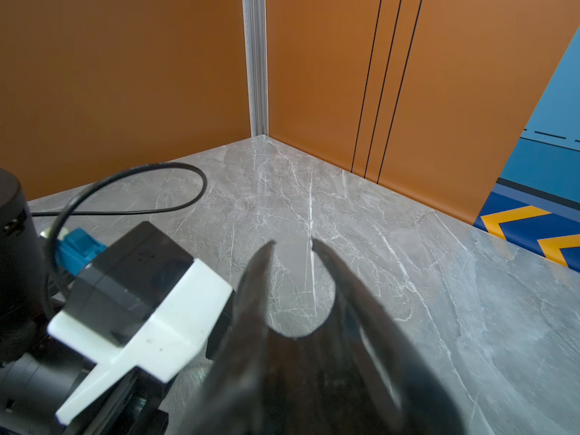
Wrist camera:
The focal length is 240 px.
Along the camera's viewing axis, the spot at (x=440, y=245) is 38cm out.
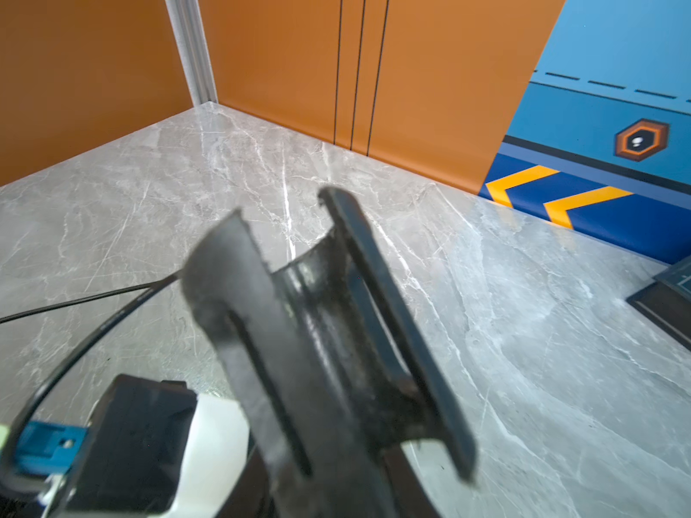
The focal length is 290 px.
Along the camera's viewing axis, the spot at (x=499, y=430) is 24cm out.
